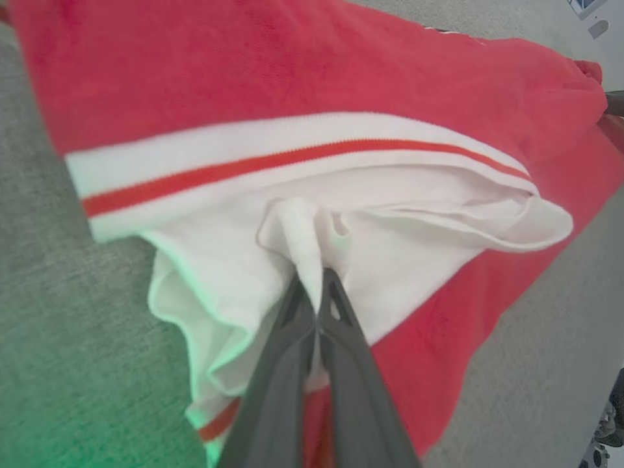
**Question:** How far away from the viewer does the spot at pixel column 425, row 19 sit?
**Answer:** 0.195 meters

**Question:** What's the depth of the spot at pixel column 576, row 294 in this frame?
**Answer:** 0.190 meters

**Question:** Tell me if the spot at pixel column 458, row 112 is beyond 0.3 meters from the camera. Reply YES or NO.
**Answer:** NO

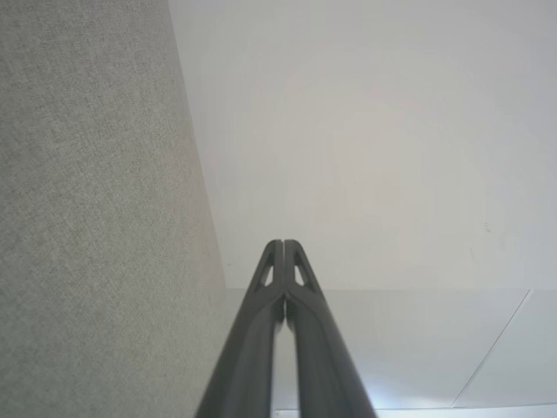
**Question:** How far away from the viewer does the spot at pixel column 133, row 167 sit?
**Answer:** 0.224 meters

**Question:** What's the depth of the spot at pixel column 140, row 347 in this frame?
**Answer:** 0.230 meters

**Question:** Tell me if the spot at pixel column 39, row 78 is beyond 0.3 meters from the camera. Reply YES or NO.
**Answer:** NO

